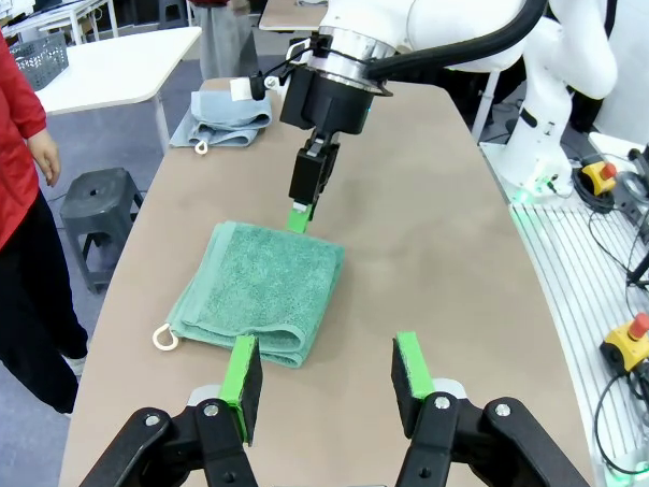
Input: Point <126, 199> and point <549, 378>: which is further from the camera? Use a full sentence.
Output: Of point <126, 199> and point <549, 378>, the more distant from the viewpoint is point <126, 199>.
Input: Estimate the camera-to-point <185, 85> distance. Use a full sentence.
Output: The camera is separated from point <185, 85> by 275.8 cm.
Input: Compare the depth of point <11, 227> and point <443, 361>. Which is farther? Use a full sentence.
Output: Comparing how far point <11, 227> and point <443, 361> are from the camera, the farther is point <11, 227>.
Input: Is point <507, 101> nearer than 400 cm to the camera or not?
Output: yes
